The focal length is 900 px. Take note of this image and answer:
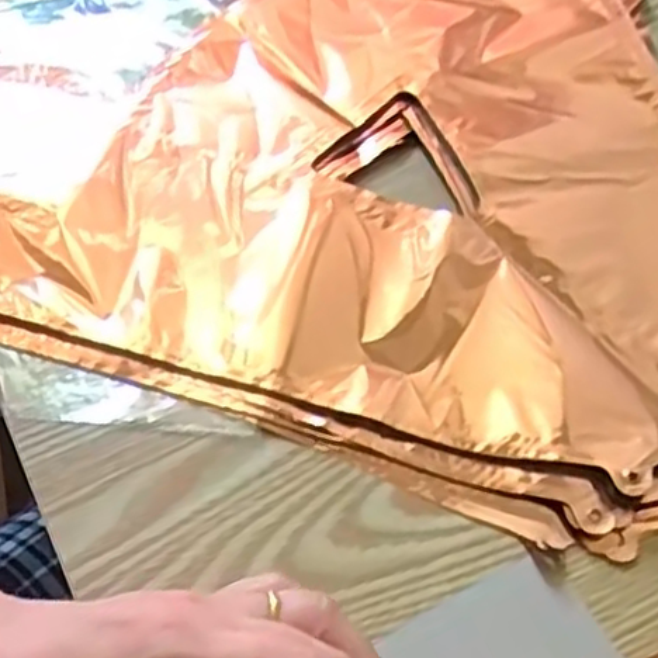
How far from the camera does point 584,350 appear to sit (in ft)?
1.227

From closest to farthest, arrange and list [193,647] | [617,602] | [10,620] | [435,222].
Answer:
[193,647]
[10,620]
[617,602]
[435,222]

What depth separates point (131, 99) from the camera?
0.433m

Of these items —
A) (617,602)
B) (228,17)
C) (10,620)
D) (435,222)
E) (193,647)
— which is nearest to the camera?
(193,647)

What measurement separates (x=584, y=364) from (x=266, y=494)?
5.29 inches

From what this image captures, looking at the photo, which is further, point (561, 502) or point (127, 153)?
point (127, 153)

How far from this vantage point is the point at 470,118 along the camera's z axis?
0.437 m

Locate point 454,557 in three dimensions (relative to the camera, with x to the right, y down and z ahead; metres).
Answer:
(0.044, 0.083, 0.335)

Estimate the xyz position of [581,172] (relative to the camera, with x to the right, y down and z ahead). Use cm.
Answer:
(11.0, -6.9, 42.4)

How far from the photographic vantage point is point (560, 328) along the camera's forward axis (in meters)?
0.379

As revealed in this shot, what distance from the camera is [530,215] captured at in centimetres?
41.0

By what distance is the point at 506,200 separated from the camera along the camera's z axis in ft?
1.356

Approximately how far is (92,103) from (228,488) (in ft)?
0.701

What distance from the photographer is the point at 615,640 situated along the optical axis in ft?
1.067

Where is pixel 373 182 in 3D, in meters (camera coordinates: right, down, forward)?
(0.019, -0.066, 0.421)

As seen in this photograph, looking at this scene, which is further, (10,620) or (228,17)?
(228,17)

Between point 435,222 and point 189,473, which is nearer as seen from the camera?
point 189,473

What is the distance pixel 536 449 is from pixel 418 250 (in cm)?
9.7

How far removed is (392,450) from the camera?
1.153 ft

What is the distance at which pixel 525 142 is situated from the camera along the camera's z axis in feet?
1.406

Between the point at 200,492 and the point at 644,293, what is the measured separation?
0.653 ft

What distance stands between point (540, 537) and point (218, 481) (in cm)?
11.9

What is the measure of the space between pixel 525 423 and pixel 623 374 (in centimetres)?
4.7
